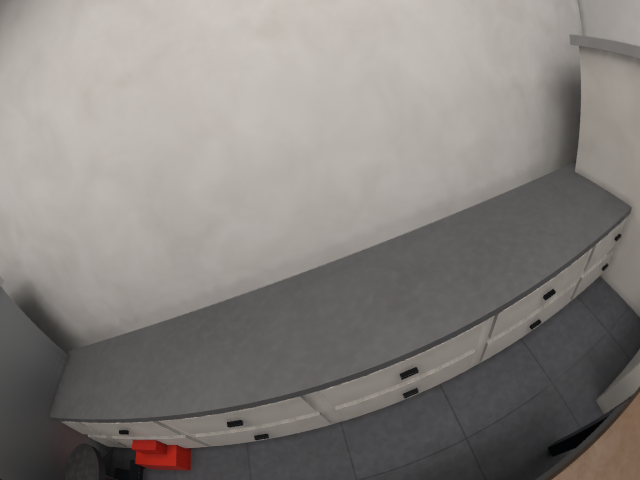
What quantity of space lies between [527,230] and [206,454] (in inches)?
90.60

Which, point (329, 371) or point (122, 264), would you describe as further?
point (122, 264)

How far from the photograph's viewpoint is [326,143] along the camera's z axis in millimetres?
1305

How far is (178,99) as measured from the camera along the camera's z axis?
1.031 meters

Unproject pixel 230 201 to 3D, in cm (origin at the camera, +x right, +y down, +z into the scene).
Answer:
(-46.9, -20.2, 137.1)

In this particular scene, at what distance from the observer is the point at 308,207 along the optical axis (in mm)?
1483

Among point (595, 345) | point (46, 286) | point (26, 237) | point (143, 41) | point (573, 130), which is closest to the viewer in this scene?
point (143, 41)

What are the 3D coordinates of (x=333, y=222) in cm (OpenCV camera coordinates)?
(7.8, -10.1, 156.7)

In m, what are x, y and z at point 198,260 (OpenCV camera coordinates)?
(-0.727, 0.123, 1.524)

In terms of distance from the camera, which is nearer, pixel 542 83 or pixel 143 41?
pixel 143 41

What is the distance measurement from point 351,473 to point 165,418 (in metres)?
0.962

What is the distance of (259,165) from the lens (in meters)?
1.300

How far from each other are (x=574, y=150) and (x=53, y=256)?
4290mm

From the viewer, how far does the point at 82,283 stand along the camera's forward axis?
4.654 feet

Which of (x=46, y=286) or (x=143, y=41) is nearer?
(x=143, y=41)

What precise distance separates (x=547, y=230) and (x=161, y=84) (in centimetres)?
202.0

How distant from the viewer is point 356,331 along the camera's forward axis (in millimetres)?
1043

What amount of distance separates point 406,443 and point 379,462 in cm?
17.2

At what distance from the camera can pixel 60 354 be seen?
1.303 m

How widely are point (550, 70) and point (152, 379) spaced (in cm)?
319.2

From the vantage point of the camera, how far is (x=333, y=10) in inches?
36.94

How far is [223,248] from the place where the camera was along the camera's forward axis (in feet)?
4.972

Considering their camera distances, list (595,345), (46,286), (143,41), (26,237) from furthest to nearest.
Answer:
(46,286) → (26,237) → (595,345) → (143,41)
